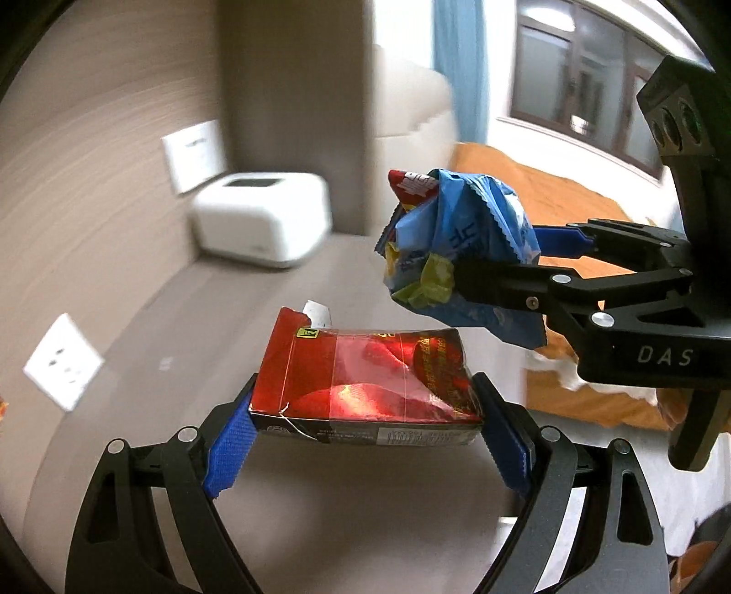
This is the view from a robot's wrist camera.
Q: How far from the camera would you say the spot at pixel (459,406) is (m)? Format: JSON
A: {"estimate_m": 0.092}
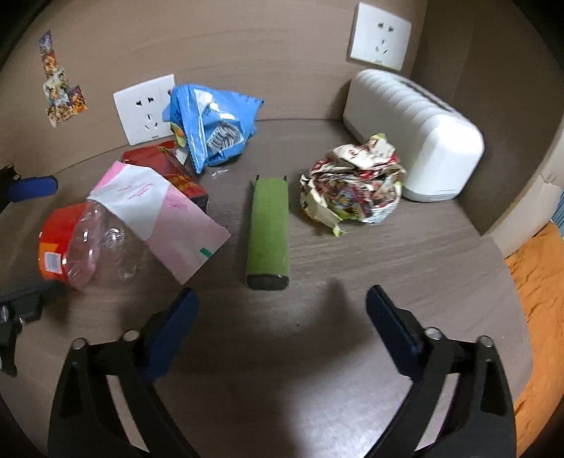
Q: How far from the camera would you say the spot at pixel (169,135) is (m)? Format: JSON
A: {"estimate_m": 0.240}
